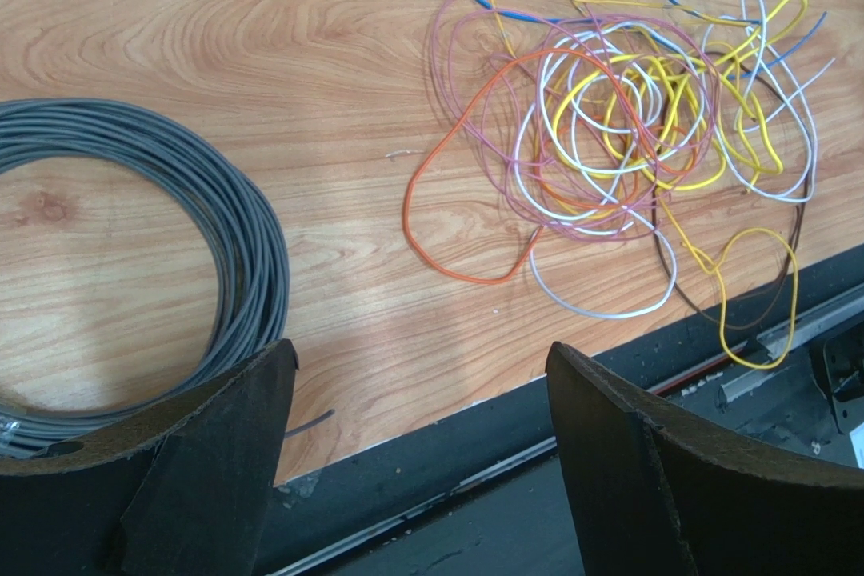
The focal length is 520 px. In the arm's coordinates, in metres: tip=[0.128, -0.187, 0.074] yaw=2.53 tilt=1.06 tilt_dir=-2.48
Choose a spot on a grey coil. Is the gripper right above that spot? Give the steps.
Grey coil: at (4, 134)
Going straight down, the gripper lands at: (343, 356)
Gap right in the image ≈ -0.113 m
Gap up in the image ≈ 0.067 m
Image right, in the arm's axes = (cos(yaw), sin(yaw)) = (cos(2.53), sin(2.53)) = (-0.819, 0.574)
Image up, in the arm's axes = (-sin(yaw), cos(yaw)) = (-0.574, -0.819)
Move = gap right * image right + gap up * image up = -0.113 * (-0.819, 0.574) + 0.067 * (-0.574, -0.819) = (0.054, -0.120) m
Target = tip + move = (0.128, -0.187) + (0.054, -0.120) = (0.182, -0.307) m
Distance to move = sqrt(0.054^2 + (-0.120)^2) = 0.132 m
Lined up (within 0.02 m)? 0.132 >= 0.02, so no
